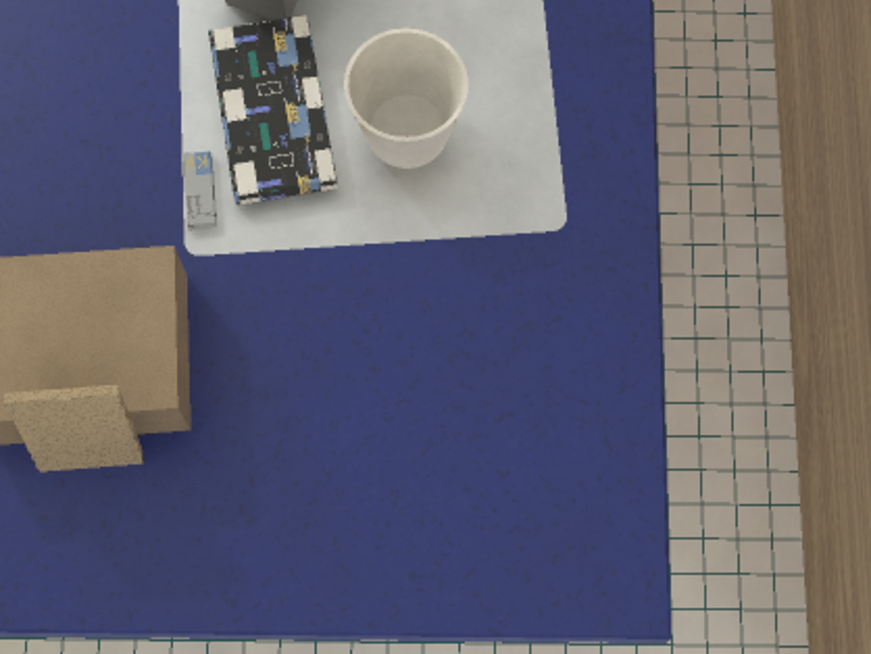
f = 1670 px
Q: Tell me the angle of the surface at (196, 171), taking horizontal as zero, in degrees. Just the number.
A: 0
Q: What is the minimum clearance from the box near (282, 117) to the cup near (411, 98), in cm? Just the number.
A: 2.3
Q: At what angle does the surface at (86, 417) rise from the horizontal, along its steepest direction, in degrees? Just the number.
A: 77
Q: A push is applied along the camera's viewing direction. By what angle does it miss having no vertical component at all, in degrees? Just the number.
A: 73
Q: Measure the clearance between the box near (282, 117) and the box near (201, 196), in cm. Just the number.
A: 1.1
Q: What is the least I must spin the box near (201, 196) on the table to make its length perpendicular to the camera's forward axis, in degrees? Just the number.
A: 83
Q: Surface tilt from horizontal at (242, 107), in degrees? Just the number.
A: 0
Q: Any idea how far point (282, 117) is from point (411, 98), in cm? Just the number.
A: 9.3
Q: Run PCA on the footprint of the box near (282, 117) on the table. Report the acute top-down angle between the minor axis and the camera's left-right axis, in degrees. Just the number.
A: 12
